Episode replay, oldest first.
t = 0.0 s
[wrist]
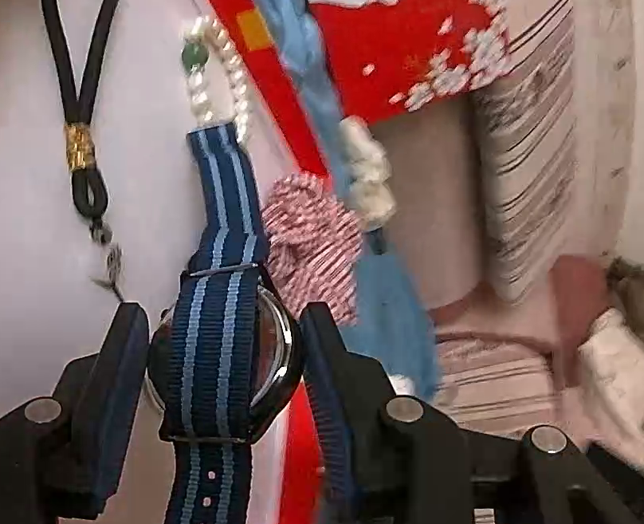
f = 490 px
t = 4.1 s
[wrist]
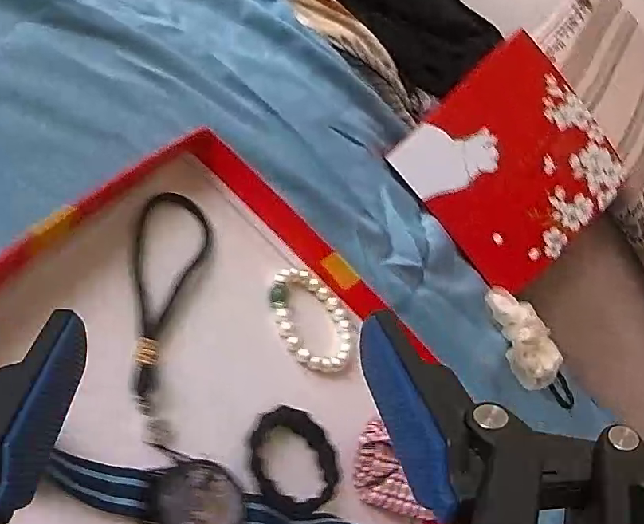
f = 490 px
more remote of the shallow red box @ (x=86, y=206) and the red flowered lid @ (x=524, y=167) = the red flowered lid
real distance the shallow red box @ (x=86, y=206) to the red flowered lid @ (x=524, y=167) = 48.5 centimetres
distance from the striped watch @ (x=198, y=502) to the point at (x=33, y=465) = 11.5 centimetres
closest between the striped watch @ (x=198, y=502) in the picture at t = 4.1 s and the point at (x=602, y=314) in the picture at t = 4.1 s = the striped watch @ (x=198, y=502) in the picture at t = 4.1 s
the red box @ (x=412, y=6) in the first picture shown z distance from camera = 47.4 centimetres
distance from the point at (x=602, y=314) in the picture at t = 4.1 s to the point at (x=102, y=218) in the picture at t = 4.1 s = 70.8 centimetres
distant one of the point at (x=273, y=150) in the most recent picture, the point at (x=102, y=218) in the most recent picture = the point at (x=273, y=150) in the most recent picture
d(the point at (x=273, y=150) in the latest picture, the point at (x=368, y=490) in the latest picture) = 26.0 centimetres
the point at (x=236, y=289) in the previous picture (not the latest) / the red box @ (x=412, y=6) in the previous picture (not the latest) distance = 46.3 centimetres
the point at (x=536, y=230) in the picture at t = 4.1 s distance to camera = 54.9 centimetres
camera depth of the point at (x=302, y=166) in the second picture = 39.7 centimetres
